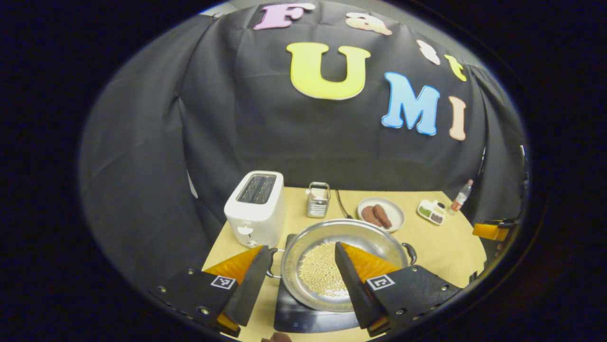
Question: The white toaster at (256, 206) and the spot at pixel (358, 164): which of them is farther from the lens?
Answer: The spot at pixel (358, 164).

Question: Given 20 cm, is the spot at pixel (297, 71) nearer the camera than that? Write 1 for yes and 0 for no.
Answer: 0

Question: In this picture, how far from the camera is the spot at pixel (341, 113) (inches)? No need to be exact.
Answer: 22 in.

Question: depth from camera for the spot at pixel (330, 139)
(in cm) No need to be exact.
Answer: 61 cm.

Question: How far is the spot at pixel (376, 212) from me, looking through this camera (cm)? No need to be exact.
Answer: 54 cm.

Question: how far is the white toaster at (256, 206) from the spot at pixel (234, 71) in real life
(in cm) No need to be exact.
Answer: 60 cm.

